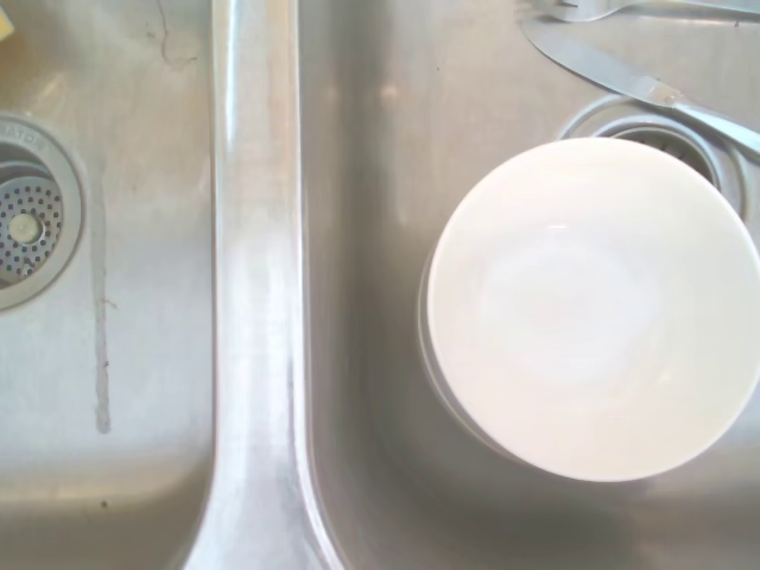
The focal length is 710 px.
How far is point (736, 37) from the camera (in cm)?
42.0
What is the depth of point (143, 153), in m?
0.415
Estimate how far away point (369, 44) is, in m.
0.418
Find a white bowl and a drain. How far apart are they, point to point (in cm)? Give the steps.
White bowl: at (591, 327), depth ≈ 33.1 cm
Drain: at (40, 201), depth ≈ 41.4 cm
Offset across the image ≈ 30.3 cm
Depth offset = 41.4 - 33.1 = 8.3 cm
Straight-line distance = sqrt(offset across the image^2 + depth offset^2) = sqrt(30.3^2 + 8.3^2) = 31.4 cm
